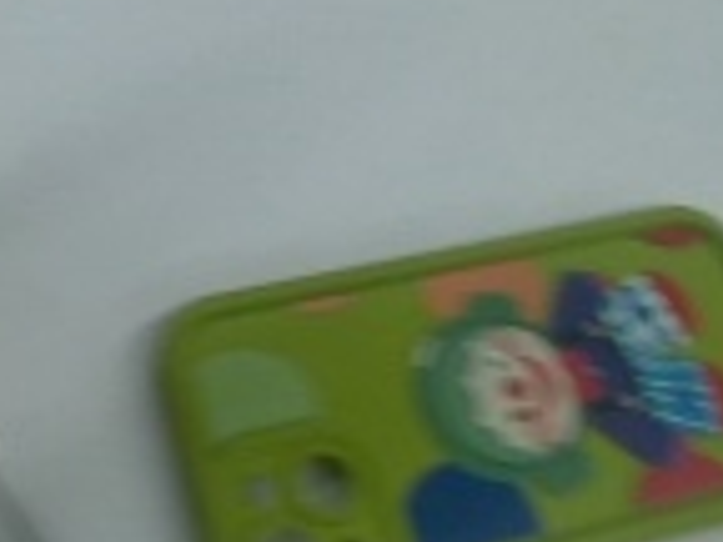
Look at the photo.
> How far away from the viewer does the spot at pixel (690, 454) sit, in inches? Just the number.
11
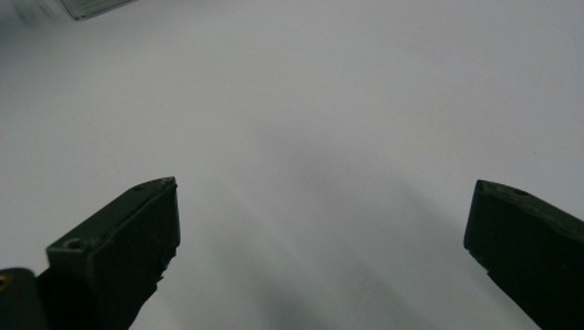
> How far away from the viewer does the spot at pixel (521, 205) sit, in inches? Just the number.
3
